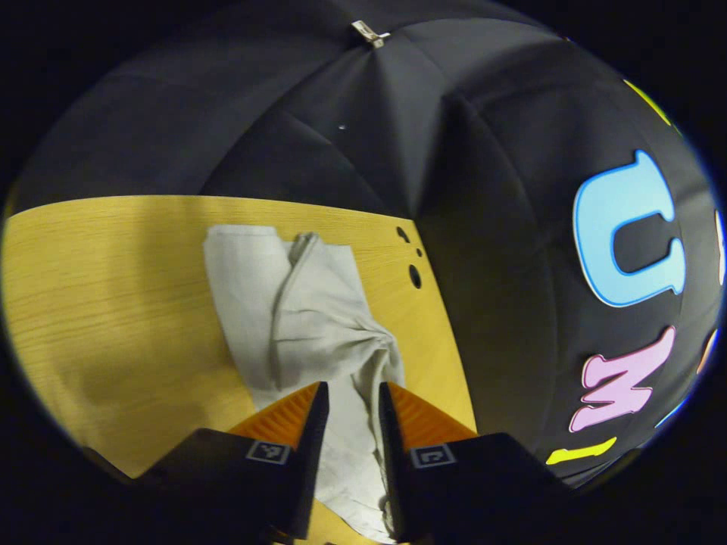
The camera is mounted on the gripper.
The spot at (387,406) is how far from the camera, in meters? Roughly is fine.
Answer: 0.10
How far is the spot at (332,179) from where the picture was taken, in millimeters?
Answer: 545
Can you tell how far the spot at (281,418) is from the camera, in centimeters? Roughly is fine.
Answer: 9
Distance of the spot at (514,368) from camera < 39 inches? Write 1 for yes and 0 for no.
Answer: 1
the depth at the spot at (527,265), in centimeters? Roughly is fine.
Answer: 41
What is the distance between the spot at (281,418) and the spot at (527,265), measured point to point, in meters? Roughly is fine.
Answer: 0.50
